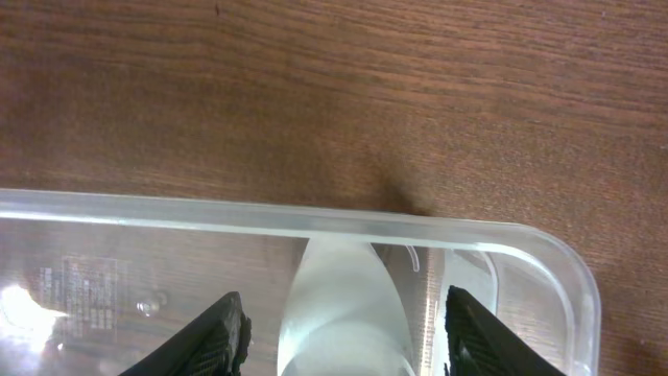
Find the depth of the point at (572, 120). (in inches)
The point at (572, 120) sits about 6.7in away.

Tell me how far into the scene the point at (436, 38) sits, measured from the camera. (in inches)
Maybe 6.8in.

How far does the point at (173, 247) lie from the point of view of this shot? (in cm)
It's 18.2cm away.

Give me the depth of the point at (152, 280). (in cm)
18.4cm or so.

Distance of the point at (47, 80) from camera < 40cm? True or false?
True.

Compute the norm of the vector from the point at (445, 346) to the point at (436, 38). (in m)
My estimate is 0.151m.

